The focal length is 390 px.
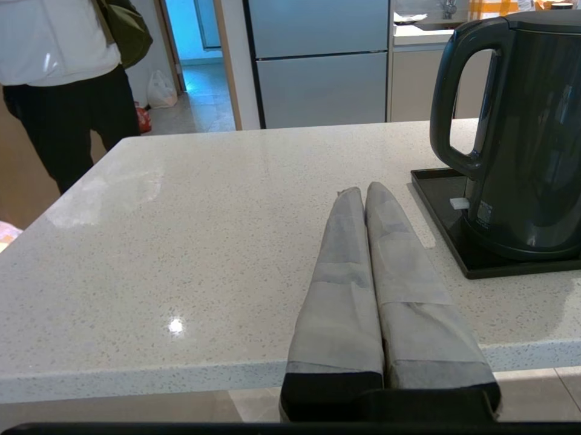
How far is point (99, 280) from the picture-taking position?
0.490 meters

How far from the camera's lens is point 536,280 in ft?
1.341

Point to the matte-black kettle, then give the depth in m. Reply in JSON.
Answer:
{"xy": [544, 127], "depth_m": 0.349}

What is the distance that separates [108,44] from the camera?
1537 millimetres

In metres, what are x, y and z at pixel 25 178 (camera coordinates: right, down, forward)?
(-1.335, -0.197, 2.142)

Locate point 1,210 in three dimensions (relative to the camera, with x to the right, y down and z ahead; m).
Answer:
(-1.407, -0.033, 2.075)

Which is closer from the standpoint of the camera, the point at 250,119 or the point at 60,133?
the point at 60,133

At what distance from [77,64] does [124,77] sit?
9.14 inches

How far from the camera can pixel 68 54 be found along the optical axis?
4.673ft

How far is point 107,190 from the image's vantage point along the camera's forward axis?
69.4cm

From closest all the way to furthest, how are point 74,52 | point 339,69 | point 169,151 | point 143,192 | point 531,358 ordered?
point 531,358
point 143,192
point 169,151
point 74,52
point 339,69

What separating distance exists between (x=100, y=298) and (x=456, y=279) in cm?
39.8

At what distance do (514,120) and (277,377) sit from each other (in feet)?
1.100

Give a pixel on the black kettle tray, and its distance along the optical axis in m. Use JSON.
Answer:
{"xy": [442, 206], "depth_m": 0.542}

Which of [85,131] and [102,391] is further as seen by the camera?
[85,131]

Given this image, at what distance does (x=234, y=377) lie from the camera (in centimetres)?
37.0

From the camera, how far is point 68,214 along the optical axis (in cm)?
63.2

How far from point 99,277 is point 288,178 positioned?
314 millimetres

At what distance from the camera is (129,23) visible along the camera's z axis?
160.9cm
